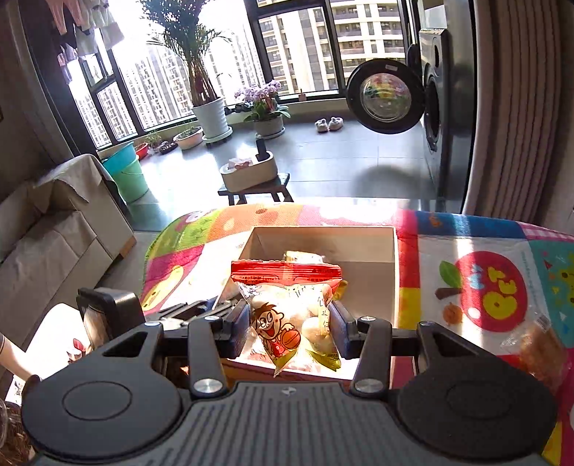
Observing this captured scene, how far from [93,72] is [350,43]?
3.40 m

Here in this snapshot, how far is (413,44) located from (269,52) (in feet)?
4.39

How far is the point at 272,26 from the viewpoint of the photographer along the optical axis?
2.02 meters

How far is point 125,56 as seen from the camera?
249.3cm

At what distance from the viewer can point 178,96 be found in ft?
9.24

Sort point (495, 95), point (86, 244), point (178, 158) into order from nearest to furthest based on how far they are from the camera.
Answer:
point (495, 95) → point (86, 244) → point (178, 158)

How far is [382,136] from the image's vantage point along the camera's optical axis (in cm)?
191.7

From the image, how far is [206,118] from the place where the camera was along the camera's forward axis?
2.36m

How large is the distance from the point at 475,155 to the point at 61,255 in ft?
5.67

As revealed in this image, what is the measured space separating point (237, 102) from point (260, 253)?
2632 mm

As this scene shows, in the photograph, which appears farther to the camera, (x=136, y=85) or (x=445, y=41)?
(x=136, y=85)

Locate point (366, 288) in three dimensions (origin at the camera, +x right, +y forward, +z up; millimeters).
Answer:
(105, 348, -73)

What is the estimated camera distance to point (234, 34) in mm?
2141

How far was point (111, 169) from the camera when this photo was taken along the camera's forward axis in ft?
5.91

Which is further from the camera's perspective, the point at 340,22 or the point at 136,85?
the point at 136,85

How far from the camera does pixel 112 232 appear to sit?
52.90 inches

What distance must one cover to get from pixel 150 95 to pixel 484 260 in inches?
147.41

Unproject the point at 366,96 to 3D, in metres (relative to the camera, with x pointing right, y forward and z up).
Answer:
(0.502, 1.535, 0.866)

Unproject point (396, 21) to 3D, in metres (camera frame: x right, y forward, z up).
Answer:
(0.925, 1.692, 1.826)

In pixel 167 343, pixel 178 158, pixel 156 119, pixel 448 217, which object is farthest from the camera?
pixel 156 119

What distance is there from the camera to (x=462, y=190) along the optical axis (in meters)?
0.87

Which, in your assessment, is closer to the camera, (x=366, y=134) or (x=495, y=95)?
(x=495, y=95)

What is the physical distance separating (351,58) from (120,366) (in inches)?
104.75
